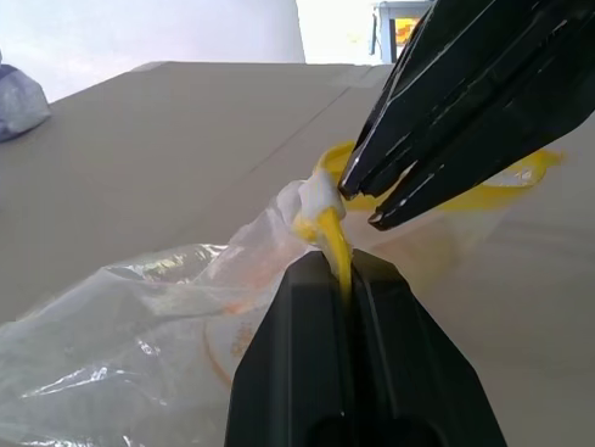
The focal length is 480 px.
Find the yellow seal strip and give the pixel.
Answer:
(327,225)

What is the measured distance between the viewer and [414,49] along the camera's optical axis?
8.7 centimetres

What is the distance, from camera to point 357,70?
2.100 ft

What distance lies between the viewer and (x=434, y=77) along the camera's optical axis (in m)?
0.09

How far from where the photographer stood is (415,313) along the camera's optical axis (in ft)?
0.23

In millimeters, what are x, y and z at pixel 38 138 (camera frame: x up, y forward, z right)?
(107, 593, -324)

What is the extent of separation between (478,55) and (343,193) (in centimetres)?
3.4

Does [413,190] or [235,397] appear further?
[413,190]

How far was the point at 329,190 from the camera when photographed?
90 millimetres

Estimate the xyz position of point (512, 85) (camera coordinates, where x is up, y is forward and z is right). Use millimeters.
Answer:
(24, 86, 38)

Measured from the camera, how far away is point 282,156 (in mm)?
432

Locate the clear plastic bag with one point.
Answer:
(130, 345)

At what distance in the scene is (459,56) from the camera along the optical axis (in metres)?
0.09

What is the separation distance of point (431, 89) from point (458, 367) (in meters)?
0.05

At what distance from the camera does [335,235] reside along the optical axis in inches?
3.33

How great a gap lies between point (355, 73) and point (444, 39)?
0.56 meters

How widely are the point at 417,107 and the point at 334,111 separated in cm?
44.0
